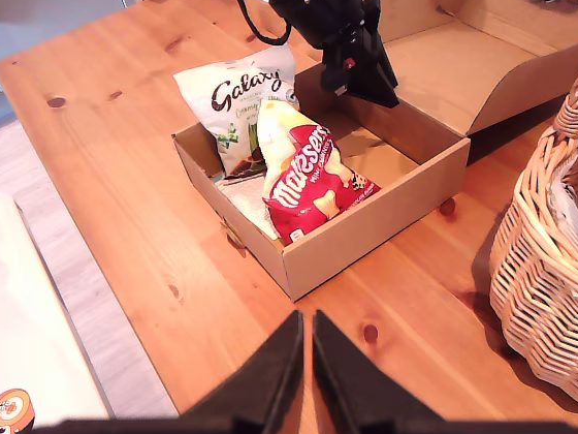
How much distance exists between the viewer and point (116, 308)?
1.445 feet

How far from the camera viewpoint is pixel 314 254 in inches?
14.65

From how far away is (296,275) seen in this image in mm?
377

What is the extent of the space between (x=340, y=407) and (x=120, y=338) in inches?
14.72

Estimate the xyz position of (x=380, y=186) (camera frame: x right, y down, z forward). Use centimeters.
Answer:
(9.5, -3.2, 48.2)

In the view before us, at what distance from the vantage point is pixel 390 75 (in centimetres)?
42.5

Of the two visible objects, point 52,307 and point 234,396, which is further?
point 52,307

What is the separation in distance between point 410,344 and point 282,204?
162 mm

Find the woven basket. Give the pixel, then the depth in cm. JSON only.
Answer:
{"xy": [556, 277], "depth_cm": 26.5}

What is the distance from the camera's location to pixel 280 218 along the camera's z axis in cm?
42.4

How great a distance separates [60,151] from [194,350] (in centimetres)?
35.7

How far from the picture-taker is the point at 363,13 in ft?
1.316

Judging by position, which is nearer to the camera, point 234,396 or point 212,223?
point 234,396

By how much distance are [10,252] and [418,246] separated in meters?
0.409

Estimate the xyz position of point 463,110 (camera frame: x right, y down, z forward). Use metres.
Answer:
(0.168, -0.103, 0.449)

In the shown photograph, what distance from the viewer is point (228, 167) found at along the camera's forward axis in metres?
0.500

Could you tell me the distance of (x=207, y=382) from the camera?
367 millimetres

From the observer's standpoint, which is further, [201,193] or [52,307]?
[201,193]
